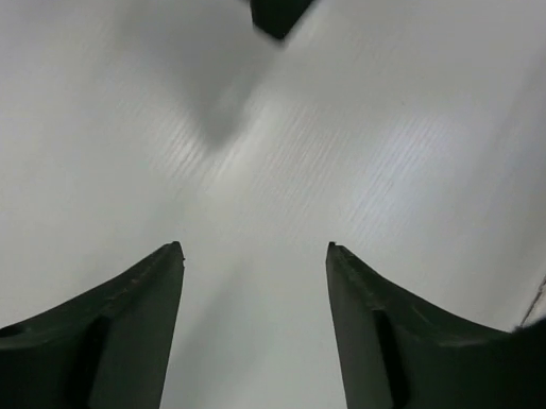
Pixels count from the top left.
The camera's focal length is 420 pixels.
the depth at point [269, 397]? The camera is 313 millimeters from point [269, 397].
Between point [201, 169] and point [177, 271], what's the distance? Looks like 163 millimeters.
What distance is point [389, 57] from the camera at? About 330 millimeters from the camera.
